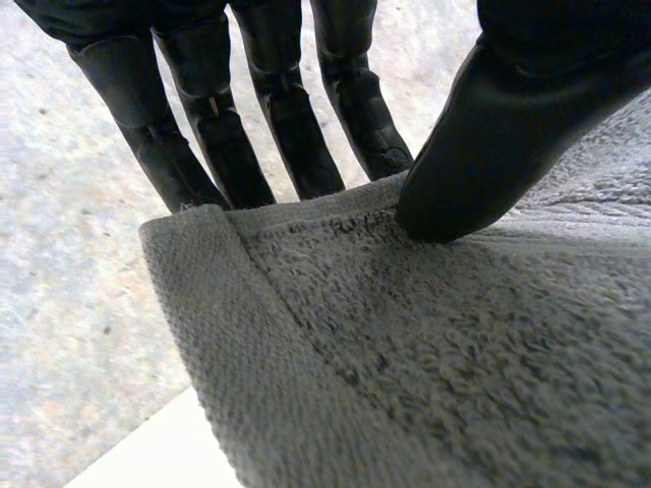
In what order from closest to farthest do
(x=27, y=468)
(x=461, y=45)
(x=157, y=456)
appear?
(x=157, y=456)
(x=27, y=468)
(x=461, y=45)

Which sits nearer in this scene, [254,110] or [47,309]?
[47,309]

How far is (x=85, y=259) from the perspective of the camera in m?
0.400

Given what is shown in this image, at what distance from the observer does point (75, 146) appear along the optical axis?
1.337 feet

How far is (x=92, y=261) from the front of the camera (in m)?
0.402

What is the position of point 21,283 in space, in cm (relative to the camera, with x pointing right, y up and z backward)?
(-29.0, -3.4, -37.7)

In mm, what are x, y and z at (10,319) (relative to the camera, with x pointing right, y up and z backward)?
(-295, -68, -370)

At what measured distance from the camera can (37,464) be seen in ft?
1.198

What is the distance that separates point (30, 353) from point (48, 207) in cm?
14.1

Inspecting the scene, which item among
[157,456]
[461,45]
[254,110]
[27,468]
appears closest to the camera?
[157,456]

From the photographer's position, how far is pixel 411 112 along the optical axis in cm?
59.1

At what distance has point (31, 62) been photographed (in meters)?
0.400

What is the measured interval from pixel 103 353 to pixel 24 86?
278mm

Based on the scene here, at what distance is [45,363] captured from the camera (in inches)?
14.83

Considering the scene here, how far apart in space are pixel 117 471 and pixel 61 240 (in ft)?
0.730

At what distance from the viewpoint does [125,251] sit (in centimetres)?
41.6

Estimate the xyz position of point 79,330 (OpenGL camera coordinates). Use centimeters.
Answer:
(-24.4, -8.3, -39.1)

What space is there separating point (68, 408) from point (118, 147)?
0.873 feet

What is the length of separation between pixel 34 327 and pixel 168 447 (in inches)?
7.33

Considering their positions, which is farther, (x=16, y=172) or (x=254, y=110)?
(x=254, y=110)

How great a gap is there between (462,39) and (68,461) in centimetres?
77.0

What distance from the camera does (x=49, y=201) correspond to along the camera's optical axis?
393 mm

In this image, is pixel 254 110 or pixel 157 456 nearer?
pixel 157 456
